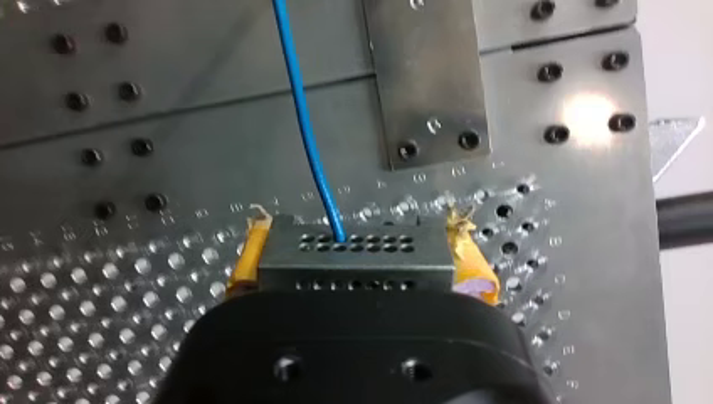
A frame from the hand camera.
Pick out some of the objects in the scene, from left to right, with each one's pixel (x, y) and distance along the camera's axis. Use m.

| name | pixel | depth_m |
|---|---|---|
| black screw | [63, 44] | 0.274 |
| black screw | [78, 101] | 0.277 |
| black screw | [91, 157] | 0.282 |
| black screw | [105, 211] | 0.285 |
| black screw | [115, 32] | 0.269 |
| rectangular metal plate | [115, 239] | 0.289 |
| black screw | [126, 91] | 0.273 |
| black screw | [142, 147] | 0.276 |
| black screw | [153, 202] | 0.281 |
| black screw | [407, 150] | 0.254 |
| rectangular metal plate | [426, 54] | 0.247 |
| black screw | [470, 140] | 0.249 |
| black screw | [510, 248] | 0.265 |
| black screw | [552, 71] | 0.244 |
| black screw | [559, 133] | 0.249 |
| black screw | [616, 61] | 0.240 |
| black screw | [621, 123] | 0.244 |
| black tube | [685, 221] | 0.274 |

